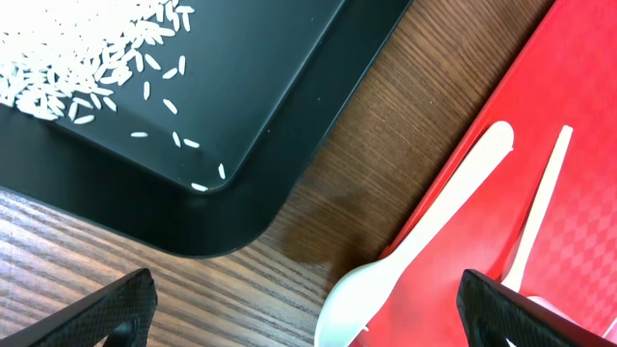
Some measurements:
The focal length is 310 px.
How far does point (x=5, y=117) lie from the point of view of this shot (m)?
0.108 metres
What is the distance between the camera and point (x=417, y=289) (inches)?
7.7 inches
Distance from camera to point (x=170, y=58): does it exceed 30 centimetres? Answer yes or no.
no
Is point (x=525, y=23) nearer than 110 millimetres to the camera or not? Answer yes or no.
no
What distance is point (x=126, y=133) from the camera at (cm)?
12.6 centimetres
